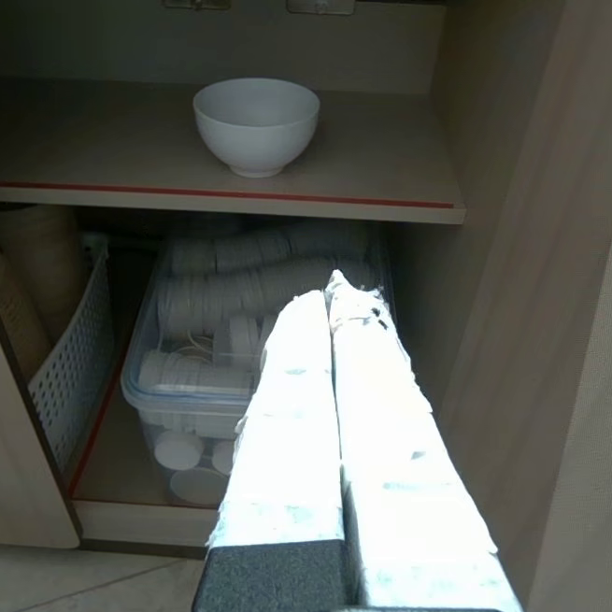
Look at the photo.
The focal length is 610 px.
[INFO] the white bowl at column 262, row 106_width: 4 inches.
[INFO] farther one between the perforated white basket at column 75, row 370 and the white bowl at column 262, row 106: The perforated white basket.
